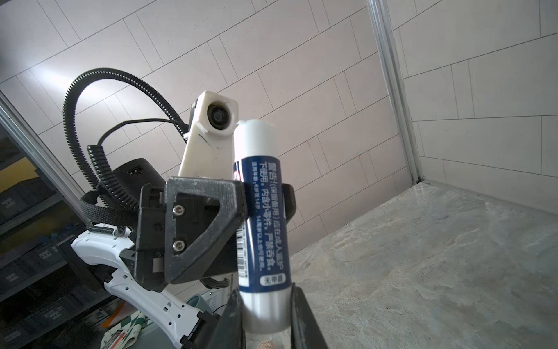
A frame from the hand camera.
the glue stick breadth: 22 mm
